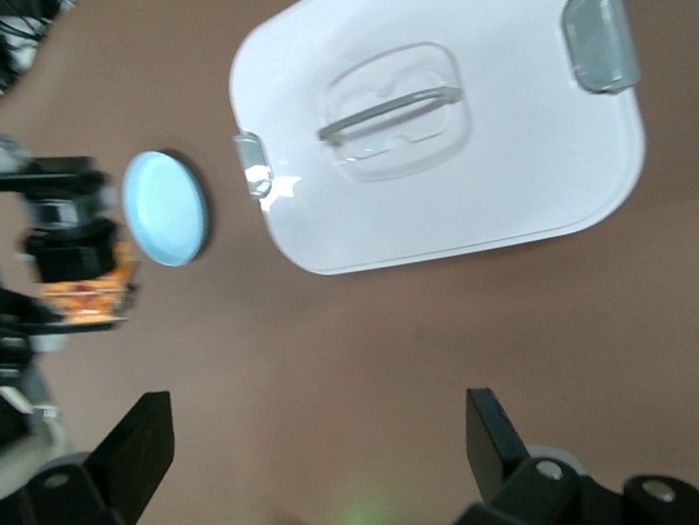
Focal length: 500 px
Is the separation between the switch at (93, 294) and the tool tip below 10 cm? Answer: No.
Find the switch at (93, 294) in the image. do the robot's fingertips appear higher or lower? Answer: Lower.
